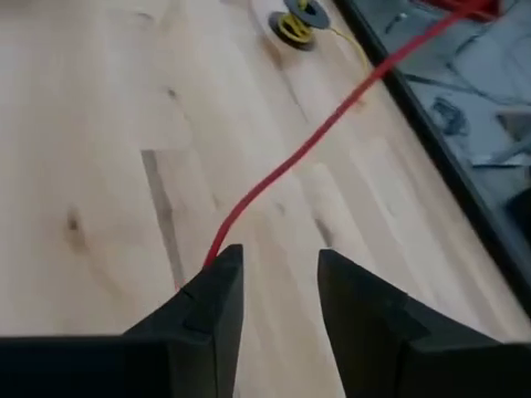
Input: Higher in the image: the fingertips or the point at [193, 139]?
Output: The point at [193, 139].
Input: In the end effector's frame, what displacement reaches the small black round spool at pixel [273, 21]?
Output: Right: 1.8 cm; up: 10.8 cm; forward: 38.9 cm.
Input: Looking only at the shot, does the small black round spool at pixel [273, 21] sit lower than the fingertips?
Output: No.
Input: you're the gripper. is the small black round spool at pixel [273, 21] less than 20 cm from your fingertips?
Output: No.
